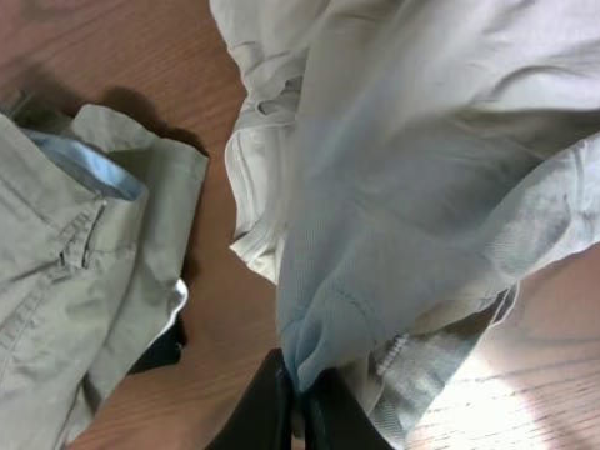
Estimate the distance from the camera to the point at (x=13, y=198). I need it in inches.

about 11.8 in

Which is at less depth: the point at (x=583, y=291) or the point at (x=224, y=129)?

the point at (x=583, y=291)

I'd like the distance from the camera to the point at (x=171, y=236). I need it in inches.

about 13.3 in

Quick sanity check: the point at (x=106, y=271) more than 6 in out from the camera? Return a boolean.

true

Report the depth value at the point at (x=546, y=416). I need it in inches.

about 12.4 in

Where along the depth axis is the point at (x=238, y=161), counting from the camera, in inches?

about 12.1 in

